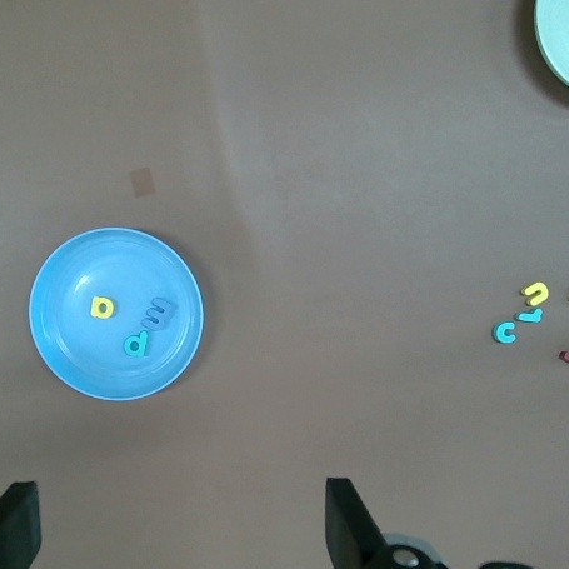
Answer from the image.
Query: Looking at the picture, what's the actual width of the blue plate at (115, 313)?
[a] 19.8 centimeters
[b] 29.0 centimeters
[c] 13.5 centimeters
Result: [a]
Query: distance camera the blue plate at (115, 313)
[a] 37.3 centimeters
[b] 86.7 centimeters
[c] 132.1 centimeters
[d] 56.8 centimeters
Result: [d]
